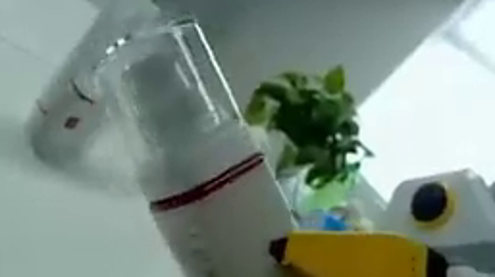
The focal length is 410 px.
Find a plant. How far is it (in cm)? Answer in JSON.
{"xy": [305, 106], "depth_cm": 113.3}
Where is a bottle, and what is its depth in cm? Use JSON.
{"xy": [207, 179], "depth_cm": 9.2}
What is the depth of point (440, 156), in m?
2.44
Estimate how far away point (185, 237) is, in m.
0.09
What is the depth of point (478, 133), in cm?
238.7
